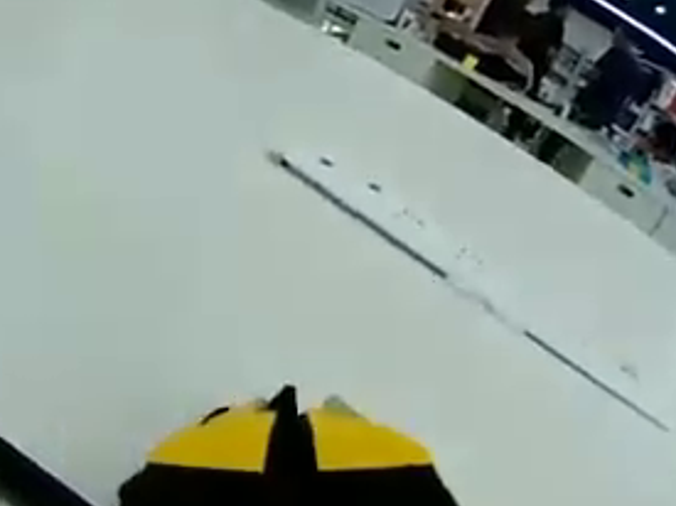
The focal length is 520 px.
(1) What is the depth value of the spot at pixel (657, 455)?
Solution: Looks like 22.0 centimeters.
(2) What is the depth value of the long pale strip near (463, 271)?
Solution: Looks like 28.9 centimeters.
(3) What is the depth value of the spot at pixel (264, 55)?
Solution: Looks like 50.5 centimeters.
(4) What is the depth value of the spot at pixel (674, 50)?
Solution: Looks like 468.5 centimeters.
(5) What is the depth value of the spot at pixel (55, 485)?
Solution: Looks like 9.3 centimeters.
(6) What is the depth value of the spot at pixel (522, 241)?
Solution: Looks like 38.7 centimeters.
